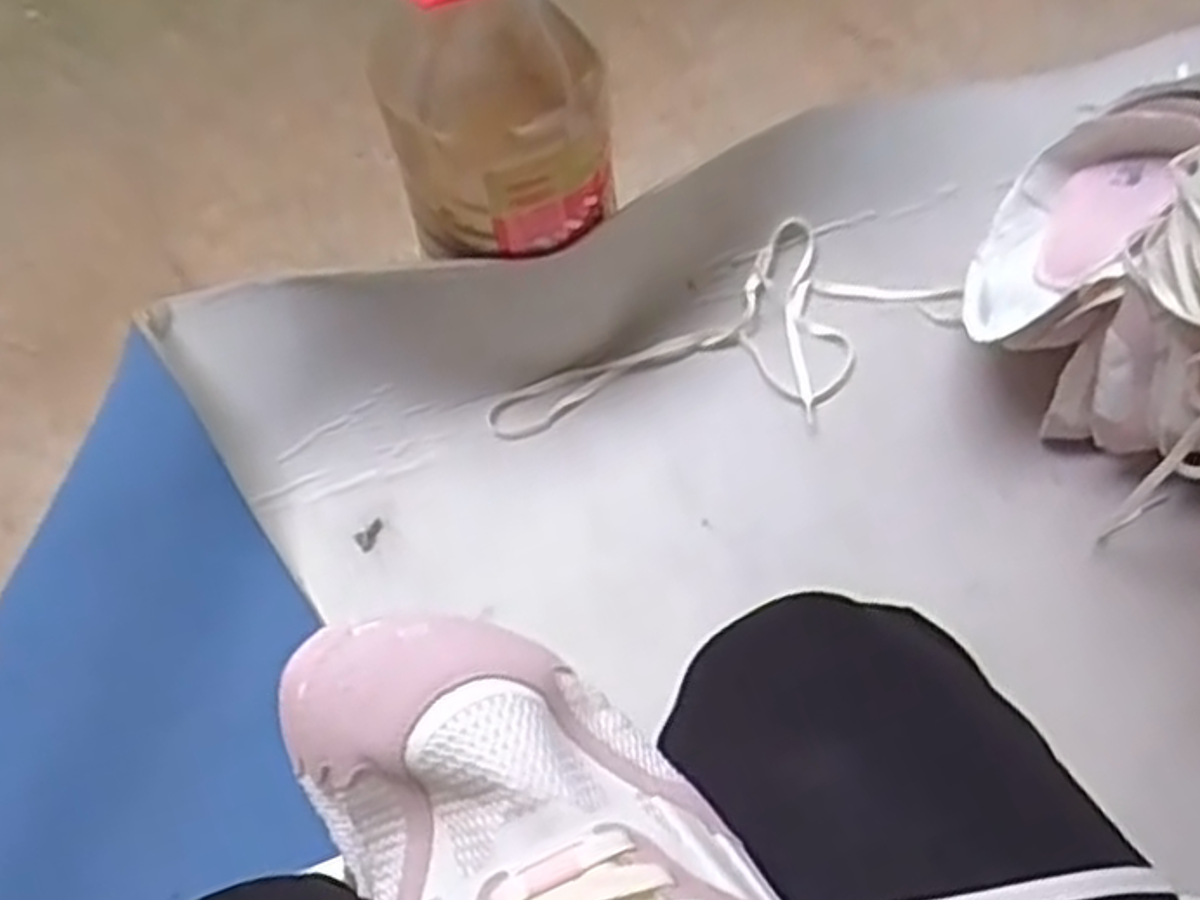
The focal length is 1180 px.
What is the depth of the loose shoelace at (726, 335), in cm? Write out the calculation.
Edges: (518, 441), (885, 212)
Real size ≈ 34.0 cm
Apparent size = √((885 − 518)² + (441 − 212)²) = 433 px
Depth = focal length × real size ÷ apparent size = 1180 × 34.0 ÷ 433 = 92.7 cm
